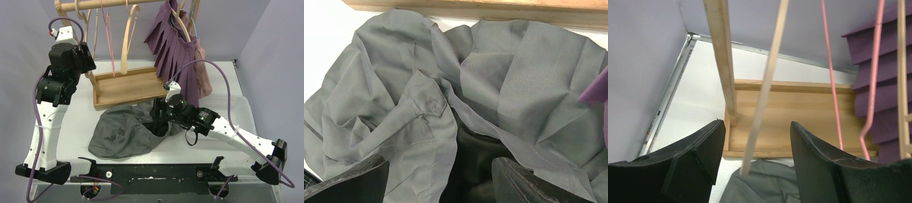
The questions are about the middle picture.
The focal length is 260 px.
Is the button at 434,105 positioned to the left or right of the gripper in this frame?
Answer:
left
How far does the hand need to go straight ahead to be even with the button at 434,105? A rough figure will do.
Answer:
17 centimeters
